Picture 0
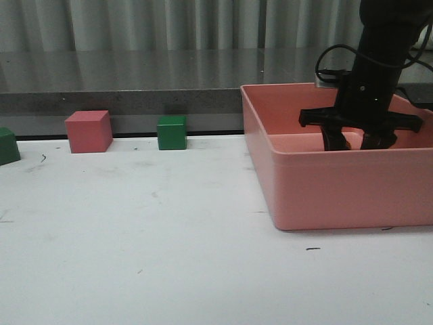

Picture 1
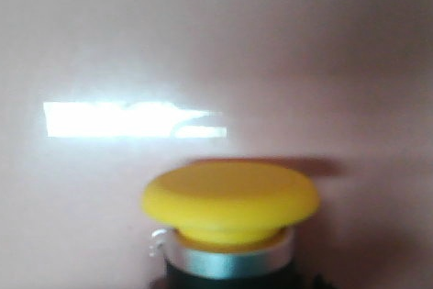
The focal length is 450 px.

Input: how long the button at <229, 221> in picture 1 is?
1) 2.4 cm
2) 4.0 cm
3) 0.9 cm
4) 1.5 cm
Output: 2)
